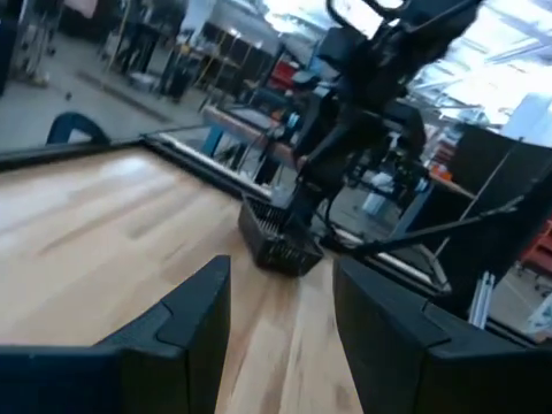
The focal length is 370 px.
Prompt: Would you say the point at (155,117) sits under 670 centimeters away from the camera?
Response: yes

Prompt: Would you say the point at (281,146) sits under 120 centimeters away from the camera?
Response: no

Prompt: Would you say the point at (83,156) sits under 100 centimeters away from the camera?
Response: yes

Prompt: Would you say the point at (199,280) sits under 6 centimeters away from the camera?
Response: no

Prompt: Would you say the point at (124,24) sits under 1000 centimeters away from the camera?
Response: yes

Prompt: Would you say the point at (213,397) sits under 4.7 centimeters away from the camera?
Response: no

